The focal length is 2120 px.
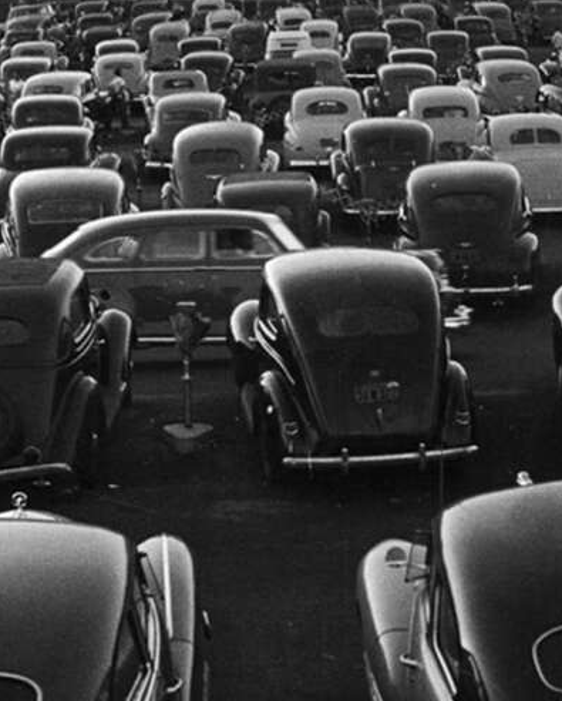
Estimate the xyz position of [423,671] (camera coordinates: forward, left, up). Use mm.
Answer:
(7963, -533, -1203)

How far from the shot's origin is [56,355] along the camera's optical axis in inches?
538

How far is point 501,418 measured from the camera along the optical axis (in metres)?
15.7

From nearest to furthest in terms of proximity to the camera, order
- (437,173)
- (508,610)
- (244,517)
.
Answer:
(508,610)
(244,517)
(437,173)

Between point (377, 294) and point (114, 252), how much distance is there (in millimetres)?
4829

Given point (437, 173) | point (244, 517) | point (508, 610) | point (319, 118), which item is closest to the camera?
point (508, 610)

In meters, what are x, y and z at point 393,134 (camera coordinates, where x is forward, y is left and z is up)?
(25.53, -1.35, 2.59)

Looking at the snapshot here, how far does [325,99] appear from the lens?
3152 cm

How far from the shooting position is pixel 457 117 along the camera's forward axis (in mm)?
30127

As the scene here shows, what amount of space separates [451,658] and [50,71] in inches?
1267

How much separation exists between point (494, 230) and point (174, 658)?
12.2 m

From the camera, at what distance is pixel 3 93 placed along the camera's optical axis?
37898mm

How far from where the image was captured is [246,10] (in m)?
64.7

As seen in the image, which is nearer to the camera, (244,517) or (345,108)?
(244,517)

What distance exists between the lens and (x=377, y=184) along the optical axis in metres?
25.2

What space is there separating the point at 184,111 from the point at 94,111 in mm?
8063

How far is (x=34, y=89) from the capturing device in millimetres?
34567

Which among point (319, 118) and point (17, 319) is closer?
point (17, 319)

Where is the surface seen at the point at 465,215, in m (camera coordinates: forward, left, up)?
(20.38, -1.77, 1.29)

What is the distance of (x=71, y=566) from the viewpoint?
793cm

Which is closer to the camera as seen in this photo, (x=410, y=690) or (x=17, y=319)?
(x=410, y=690)

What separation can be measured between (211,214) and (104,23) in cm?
3697

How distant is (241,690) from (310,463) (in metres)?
3.24
